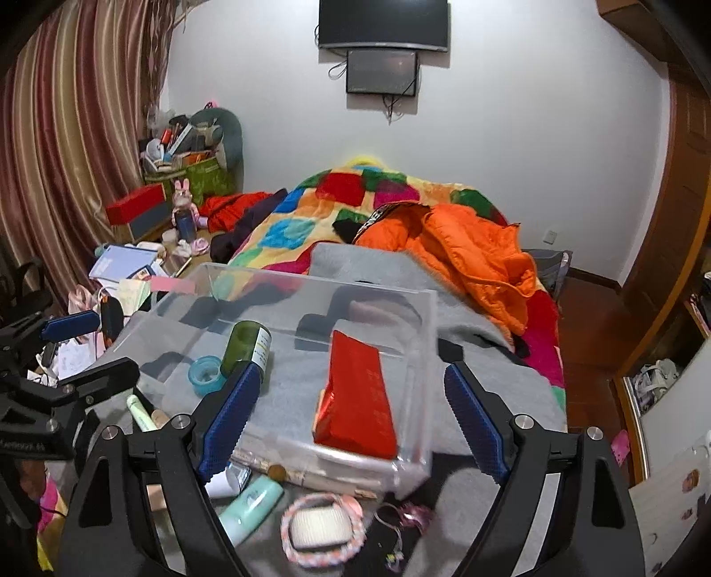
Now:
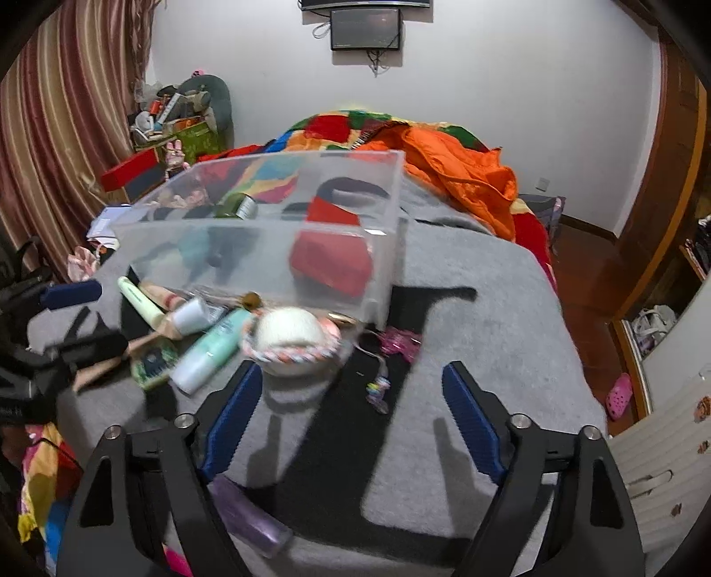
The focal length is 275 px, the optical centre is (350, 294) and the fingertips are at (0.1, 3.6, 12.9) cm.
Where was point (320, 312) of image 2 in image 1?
[344, 489]
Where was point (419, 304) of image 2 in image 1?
[436, 472]
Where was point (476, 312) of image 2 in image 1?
[488, 481]
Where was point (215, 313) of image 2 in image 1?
[240, 476]
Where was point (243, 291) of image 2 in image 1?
[266, 453]
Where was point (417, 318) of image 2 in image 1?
[432, 489]
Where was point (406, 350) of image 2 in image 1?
[421, 525]
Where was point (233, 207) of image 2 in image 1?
[247, 342]
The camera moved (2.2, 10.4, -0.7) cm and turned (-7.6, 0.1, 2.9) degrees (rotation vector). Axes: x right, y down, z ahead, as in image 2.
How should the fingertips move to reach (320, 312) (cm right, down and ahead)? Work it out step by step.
Match in image 1: (344, 489)
Lens distortion: too large to triangulate
Depth by eye: about 18.4 cm
Right of the camera = (x - centre x) * depth / focal length = (320 - 350) * 18.4 / 275 = -2.0 cm
Down from the camera = (y - centre y) * depth / focal length = (312 - 294) * 18.4 / 275 = 1.2 cm
From the fingertips = (right, down, depth) - fingertips = (-2.0, 1.2, 18.4) - (0.1, 3.6, 12.9) = (-2.1, -2.4, 5.5) cm
Between the fingers? no
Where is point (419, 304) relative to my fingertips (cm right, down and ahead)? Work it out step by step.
Match in image 1: (436, 472)
Lens distortion: too large to triangulate
Depth by eye: about 19.3 cm
Right of the camera: about 5.0 cm
Down from the camera: about 0.7 cm
From the fingertips = (right, down, depth) - fingertips = (5.0, 0.7, 19.3) - (0.1, 3.6, 12.9) = (4.9, -2.9, 6.4) cm
Between the fingers? no
